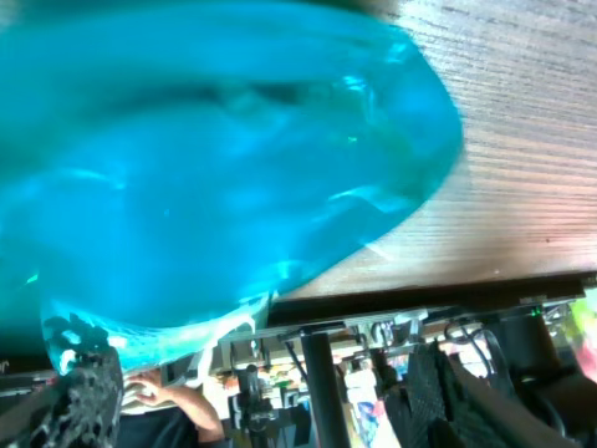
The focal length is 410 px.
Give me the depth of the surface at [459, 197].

0.157 meters

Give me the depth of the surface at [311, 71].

0.070 meters

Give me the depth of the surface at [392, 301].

0.365 meters

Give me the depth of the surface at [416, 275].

0.307 meters

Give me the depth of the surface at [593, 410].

0.394 meters

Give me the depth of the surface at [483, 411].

0.067 meters

